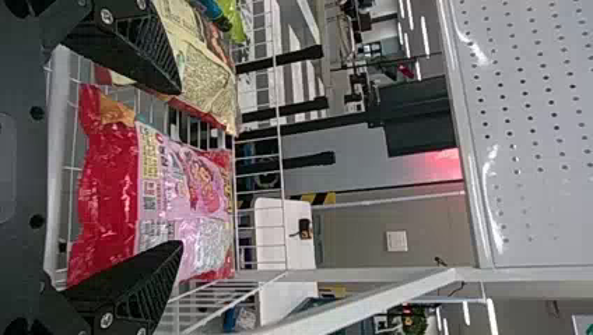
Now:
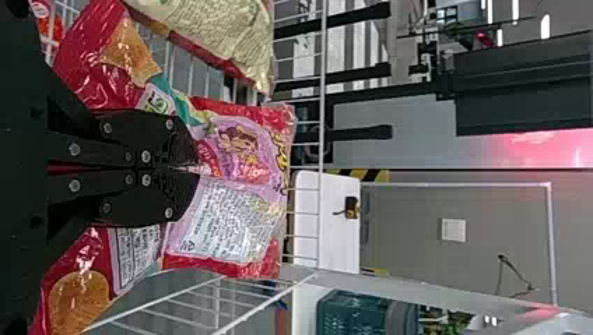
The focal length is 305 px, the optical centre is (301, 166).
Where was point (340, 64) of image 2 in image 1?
[281, 99]
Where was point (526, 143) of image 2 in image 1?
[447, 158]
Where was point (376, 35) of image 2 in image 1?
[312, 69]
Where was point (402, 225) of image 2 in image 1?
[352, 242]
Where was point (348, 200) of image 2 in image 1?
[302, 222]
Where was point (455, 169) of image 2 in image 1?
[392, 186]
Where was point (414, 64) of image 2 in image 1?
[349, 94]
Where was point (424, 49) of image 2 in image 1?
[356, 80]
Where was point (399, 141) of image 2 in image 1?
[341, 165]
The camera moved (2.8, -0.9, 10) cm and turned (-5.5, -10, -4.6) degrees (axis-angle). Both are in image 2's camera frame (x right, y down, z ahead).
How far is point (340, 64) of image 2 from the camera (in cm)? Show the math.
In image 1: (281, 99)
Lens distortion: small
With the camera's turn undone = (281, 99) rotated by (5.5, 10, 4.6) degrees = (341, 68)
Disparity in y = 68 - 64 = 4 px, too small to triangulate
Depth by eye ≈ 336.3 cm
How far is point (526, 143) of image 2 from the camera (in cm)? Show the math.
In image 1: (447, 158)
Lens distortion: small
With the camera's turn undone = (447, 158) rotated by (5.5, 10, 4.6) degrees = (522, 141)
Disparity in x = 522 - 526 = -4 px, too small to triangulate
Depth by eye ≈ 158.2 cm
